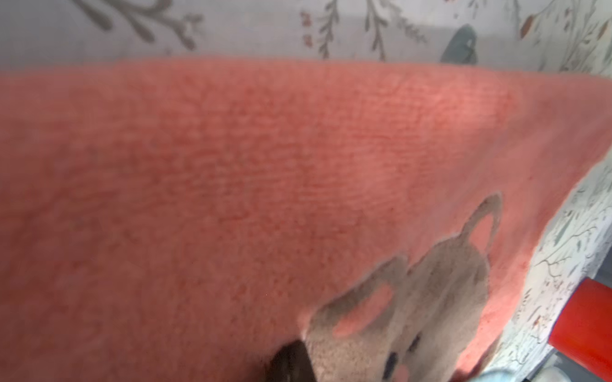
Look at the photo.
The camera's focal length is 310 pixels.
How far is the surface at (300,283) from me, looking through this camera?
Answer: 82mm
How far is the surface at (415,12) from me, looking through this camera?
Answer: 80mm
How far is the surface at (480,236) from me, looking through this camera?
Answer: 146mm
